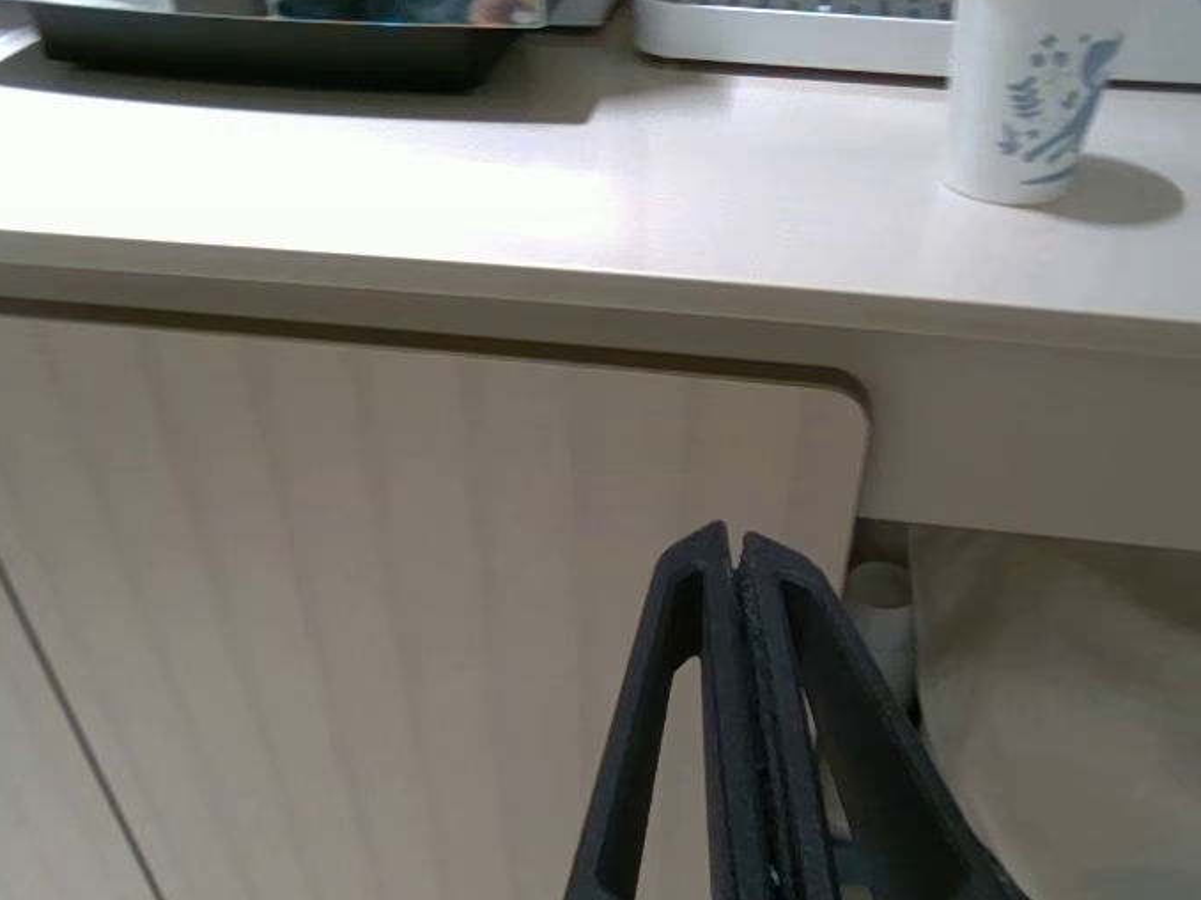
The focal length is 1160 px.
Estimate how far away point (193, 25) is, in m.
0.528
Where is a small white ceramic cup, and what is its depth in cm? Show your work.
Location: (1047, 110)
Edges: (951, 80), (1105, 87)
Size in the image = √((1105 − 951)² + (87 − 80)²) = 154 px
True size ≈ 5.6 cm
Depth = focal length × true size ÷ size in the image = 1160 × 5.6 ÷ 154 = 42.2 cm
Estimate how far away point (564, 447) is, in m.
0.465
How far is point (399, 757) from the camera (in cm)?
61.8
